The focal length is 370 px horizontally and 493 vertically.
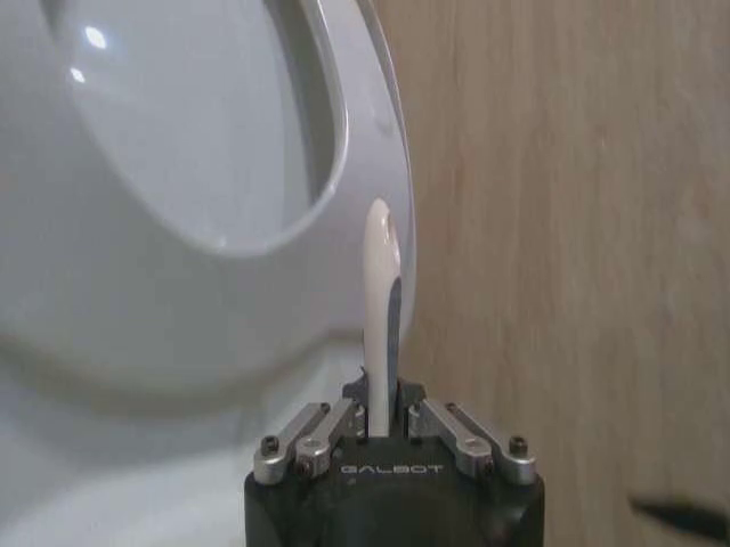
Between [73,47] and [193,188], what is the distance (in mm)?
93

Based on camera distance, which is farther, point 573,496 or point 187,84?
point 573,496

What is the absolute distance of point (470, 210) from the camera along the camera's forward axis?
2.079 ft

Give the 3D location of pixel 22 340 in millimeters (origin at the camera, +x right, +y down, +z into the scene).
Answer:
(-169, 22, 180)

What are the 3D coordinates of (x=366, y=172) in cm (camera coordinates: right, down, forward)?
(-0.2, -7.1, 32.7)

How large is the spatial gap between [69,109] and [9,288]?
69 millimetres

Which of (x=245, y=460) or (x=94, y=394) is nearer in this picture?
(x=94, y=394)

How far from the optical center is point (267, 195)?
0.313 m

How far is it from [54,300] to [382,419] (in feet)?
0.556

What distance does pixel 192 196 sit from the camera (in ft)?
0.902

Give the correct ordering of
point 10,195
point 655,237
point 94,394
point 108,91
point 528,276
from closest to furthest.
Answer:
point 10,195, point 94,394, point 108,91, point 655,237, point 528,276

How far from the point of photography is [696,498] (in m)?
0.423

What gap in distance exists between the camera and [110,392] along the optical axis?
0.700 feet

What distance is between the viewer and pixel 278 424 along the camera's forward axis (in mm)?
308

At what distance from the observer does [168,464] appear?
24.8 cm

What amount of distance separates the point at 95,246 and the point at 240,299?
3.41 inches

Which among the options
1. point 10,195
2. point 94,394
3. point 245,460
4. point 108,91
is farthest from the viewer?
point 245,460

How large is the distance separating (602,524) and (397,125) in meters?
0.460

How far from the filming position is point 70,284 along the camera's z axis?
0.187m

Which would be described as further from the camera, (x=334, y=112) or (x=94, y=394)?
(x=334, y=112)

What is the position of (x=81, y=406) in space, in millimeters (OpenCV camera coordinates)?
(-160, 53, 206)

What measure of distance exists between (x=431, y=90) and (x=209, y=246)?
0.579 m

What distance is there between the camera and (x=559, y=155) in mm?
548
